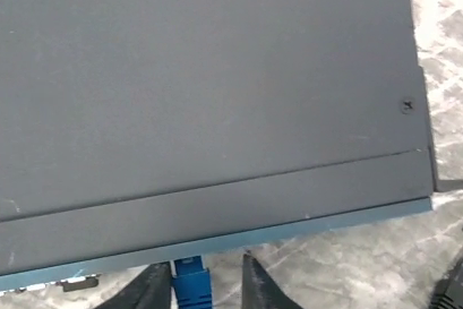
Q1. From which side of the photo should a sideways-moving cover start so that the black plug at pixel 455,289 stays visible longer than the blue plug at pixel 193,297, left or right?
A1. left

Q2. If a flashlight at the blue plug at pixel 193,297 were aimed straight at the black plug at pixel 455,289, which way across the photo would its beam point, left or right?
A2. right

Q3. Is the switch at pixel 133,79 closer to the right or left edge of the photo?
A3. left

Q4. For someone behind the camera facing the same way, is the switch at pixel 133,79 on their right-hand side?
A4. no

